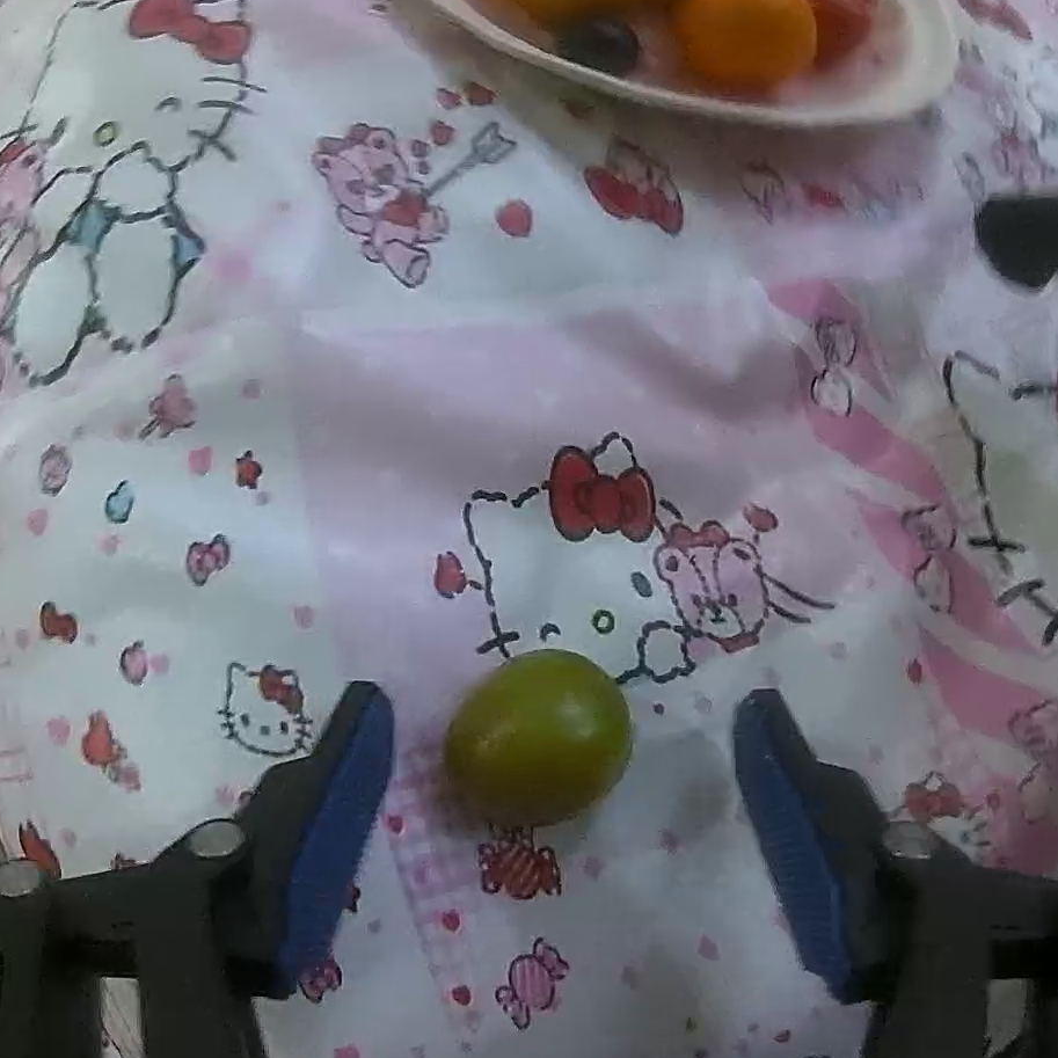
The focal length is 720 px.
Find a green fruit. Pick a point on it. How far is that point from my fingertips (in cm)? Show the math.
Where the fingertips would meet: at (559, 704), depth ≈ 13.1 cm
Green fruit: at (540, 739), depth ≈ 11.2 cm
Forward = object depth - fingertip depth = 11.2 - 13.1 = -1.9 cm
Right of the fingertips ≈ -0.3 cm
Down from the fingertips ≈ 0.1 cm
Straight-line distance = √(forward² + right² + down²) = √((-1.9)² + (-0.3)² + 0.1²) = 1.9 cm
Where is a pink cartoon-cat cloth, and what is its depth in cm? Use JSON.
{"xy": [296, 348], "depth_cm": 13.6}
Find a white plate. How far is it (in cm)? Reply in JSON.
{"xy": [900, 65], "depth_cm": 18.6}
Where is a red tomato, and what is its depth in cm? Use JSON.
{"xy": [843, 13], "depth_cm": 17.8}
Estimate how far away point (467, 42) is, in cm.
16.8
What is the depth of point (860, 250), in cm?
17.7
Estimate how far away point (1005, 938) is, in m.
0.057
